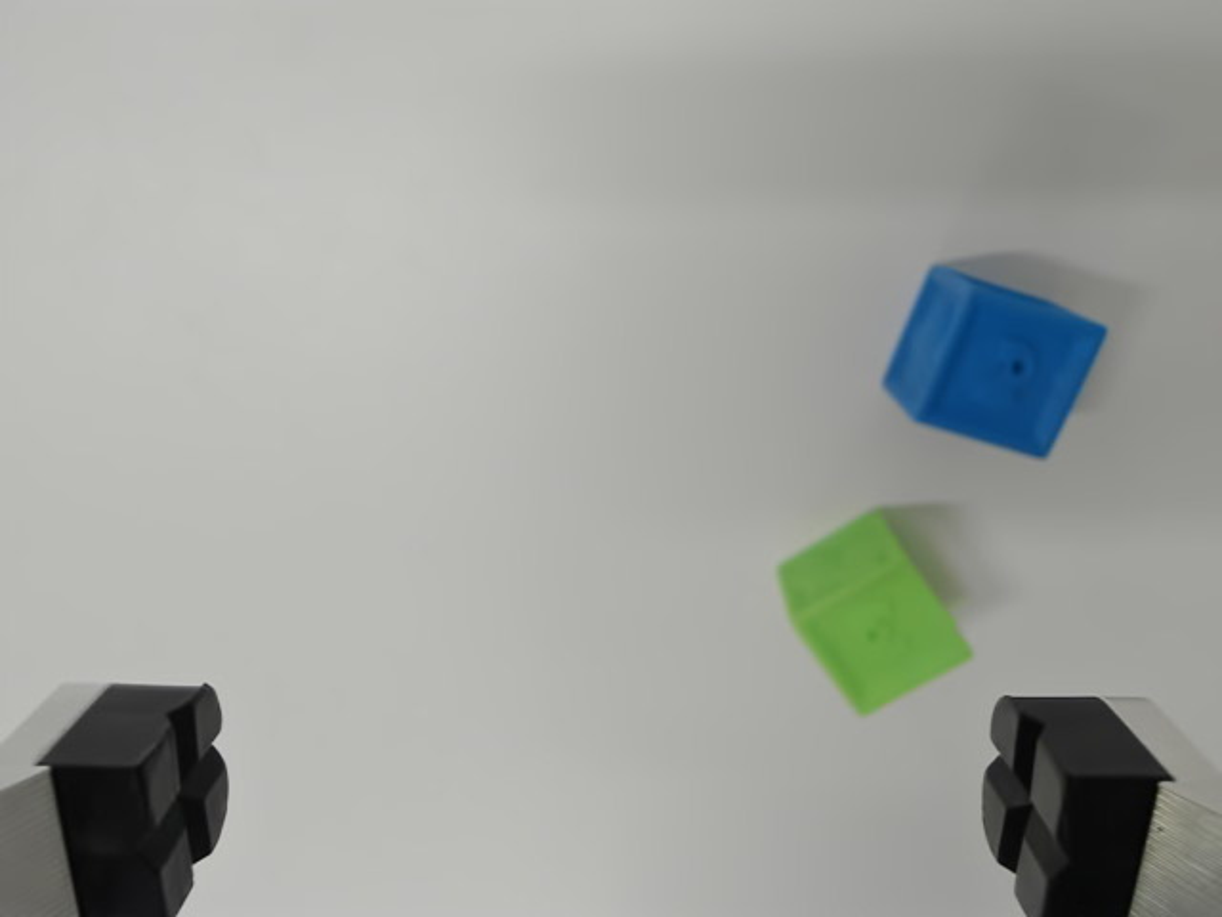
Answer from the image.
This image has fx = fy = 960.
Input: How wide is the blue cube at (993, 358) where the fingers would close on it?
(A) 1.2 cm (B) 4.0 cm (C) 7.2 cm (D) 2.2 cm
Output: (C)
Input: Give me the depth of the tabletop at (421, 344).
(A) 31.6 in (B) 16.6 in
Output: (B)
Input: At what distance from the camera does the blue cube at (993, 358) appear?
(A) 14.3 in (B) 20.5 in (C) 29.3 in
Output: (A)
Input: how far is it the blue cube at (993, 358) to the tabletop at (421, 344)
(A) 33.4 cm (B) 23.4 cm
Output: (B)
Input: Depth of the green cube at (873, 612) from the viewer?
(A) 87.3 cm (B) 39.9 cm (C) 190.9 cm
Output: (B)
